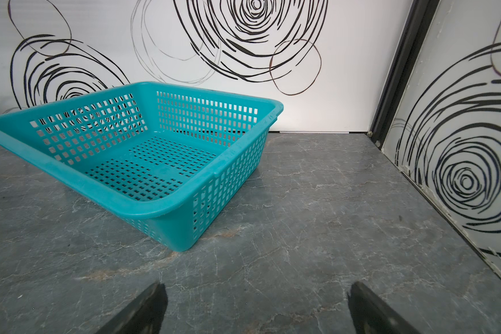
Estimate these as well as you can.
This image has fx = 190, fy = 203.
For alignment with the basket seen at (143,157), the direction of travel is left.
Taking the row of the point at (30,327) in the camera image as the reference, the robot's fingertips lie above it.
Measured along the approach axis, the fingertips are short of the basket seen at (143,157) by 27 cm.
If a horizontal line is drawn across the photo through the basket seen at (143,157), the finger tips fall below it.
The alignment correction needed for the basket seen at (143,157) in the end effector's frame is 22 cm to the left and 7 cm down.
